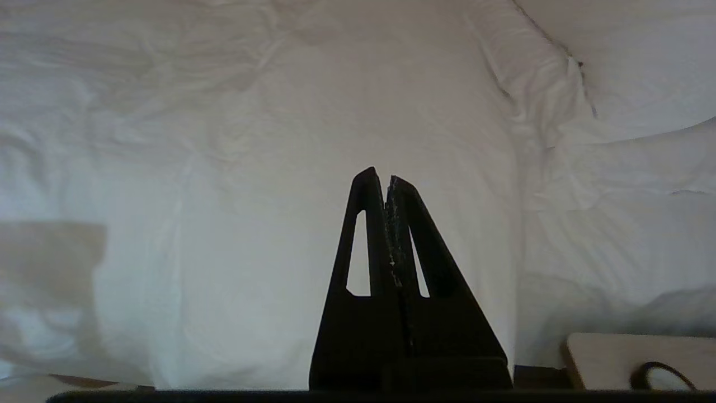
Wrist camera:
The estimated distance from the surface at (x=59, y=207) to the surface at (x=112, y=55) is 0.340 m.
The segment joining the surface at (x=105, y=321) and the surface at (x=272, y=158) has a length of 0.248 m.
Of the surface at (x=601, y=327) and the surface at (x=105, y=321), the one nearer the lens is the surface at (x=105, y=321).
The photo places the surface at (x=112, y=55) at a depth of 0.593 m.
